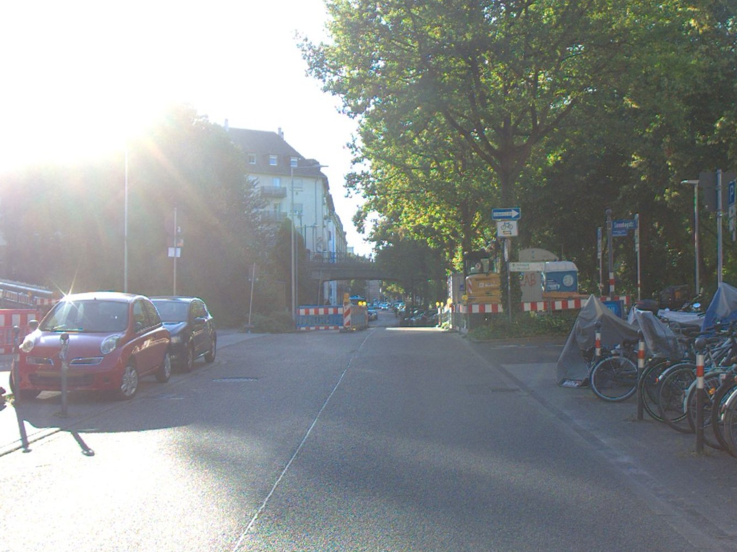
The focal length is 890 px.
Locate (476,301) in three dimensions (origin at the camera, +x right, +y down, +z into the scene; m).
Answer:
(3.77, 0.83, 31.07)

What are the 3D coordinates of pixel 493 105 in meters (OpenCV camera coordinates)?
(3.45, -4.47, 24.50)

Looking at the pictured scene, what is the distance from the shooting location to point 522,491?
22.3 ft

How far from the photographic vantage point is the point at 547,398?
502 inches

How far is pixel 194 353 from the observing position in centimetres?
1841

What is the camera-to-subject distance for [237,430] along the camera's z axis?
33.2 ft

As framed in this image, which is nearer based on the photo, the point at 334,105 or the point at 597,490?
the point at 597,490

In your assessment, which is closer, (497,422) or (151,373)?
(497,422)

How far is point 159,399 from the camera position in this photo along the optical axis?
1382 centimetres

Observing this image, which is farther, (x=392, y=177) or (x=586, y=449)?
(x=392, y=177)

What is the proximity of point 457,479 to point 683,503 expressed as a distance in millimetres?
1780

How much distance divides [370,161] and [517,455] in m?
32.6

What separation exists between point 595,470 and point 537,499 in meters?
1.26

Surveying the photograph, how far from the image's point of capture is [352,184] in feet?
133

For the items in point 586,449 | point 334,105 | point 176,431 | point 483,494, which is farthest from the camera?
point 334,105

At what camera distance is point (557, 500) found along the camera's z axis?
6.54m

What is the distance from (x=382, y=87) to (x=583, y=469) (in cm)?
1842

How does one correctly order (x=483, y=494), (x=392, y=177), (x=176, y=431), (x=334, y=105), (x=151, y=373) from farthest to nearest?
1. (x=392, y=177)
2. (x=334, y=105)
3. (x=151, y=373)
4. (x=176, y=431)
5. (x=483, y=494)

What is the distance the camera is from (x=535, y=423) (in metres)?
10.3

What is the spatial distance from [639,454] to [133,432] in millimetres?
5677

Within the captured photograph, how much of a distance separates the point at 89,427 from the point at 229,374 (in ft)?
21.0

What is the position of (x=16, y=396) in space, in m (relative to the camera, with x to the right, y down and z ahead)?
(-5.36, 1.76, 13.95)

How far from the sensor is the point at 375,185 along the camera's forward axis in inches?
1632
